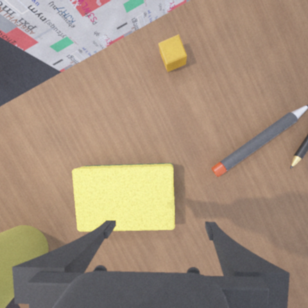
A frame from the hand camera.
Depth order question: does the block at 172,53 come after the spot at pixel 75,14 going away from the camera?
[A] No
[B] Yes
[A] No
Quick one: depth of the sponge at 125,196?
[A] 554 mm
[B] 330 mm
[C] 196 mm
[C] 196 mm
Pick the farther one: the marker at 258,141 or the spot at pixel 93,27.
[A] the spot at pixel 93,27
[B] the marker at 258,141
[A] the spot at pixel 93,27
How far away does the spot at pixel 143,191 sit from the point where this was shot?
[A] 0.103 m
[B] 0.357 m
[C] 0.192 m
[C] 0.192 m
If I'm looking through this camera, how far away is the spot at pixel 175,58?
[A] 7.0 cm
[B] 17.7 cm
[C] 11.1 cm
[B] 17.7 cm
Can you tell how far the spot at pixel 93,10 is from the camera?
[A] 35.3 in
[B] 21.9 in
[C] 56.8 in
[B] 21.9 in
